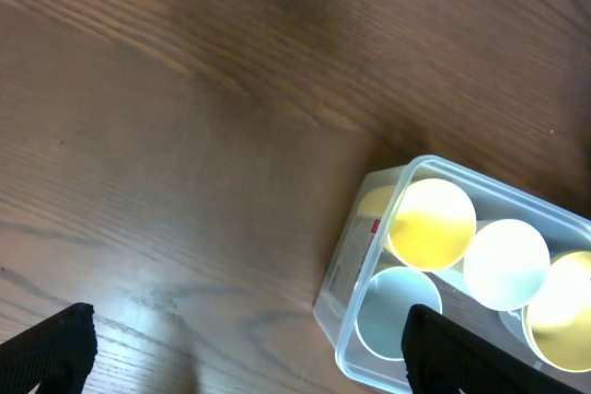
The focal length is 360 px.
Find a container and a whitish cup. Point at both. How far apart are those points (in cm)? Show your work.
Container: pixel (500, 201), depth: about 30.8 cm
Whitish cup: pixel (401, 288), depth: about 29.5 cm
Offset in the image plane: about 11.8 cm
Depth offset = 30.8 - 29.5 = 1.3 cm
Distance = sqrt(offset in the image plane^2 + depth offset^2) = sqrt(11.8^2 + 1.3^2) = 11.9 cm
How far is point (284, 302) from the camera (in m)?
0.36
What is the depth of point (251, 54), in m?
0.35
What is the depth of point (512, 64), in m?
0.39
